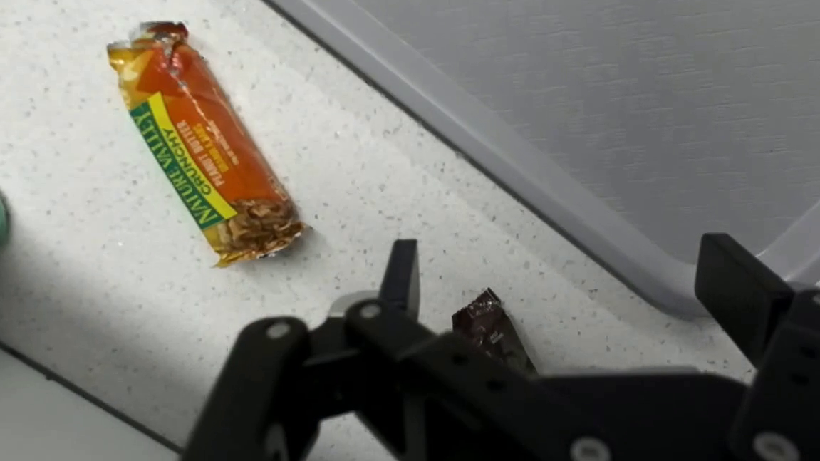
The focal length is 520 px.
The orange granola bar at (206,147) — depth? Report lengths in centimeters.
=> That's 24.6cm.
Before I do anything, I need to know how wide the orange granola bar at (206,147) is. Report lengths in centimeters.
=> Approximately 4.4cm.
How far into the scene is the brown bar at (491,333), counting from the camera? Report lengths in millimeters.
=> Approximately 263mm.
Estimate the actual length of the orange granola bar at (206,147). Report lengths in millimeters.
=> Roughly 121mm at its longest.
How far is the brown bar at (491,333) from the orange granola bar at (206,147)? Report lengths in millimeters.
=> My estimate is 165mm.
